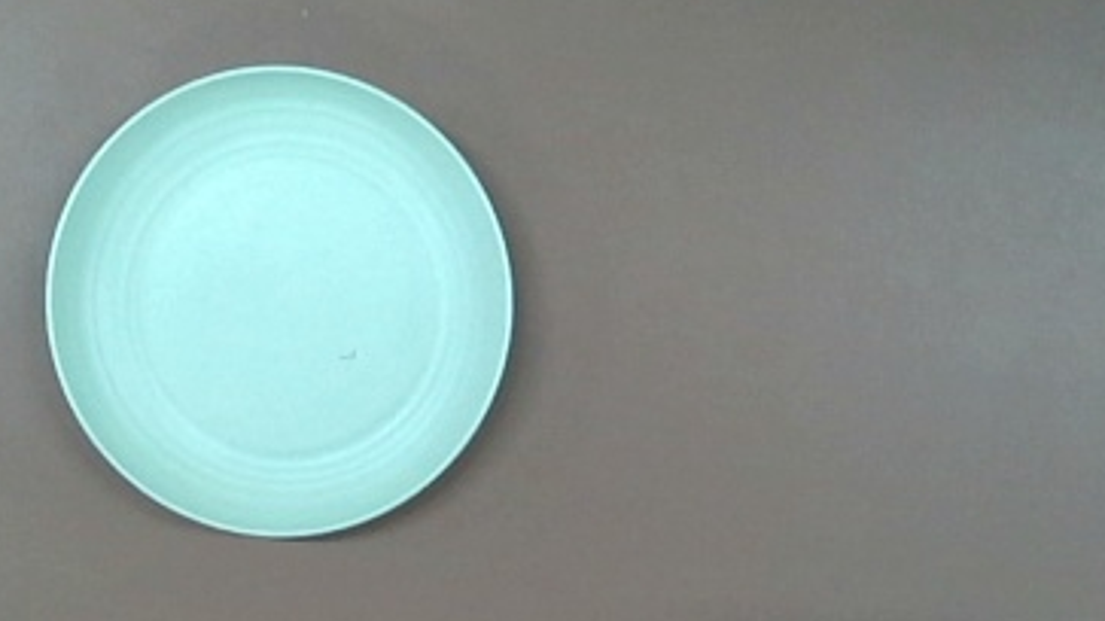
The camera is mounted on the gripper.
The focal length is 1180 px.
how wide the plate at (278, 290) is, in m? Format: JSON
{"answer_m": 0.226}
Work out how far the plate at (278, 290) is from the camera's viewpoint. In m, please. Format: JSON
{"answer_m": 0.590}
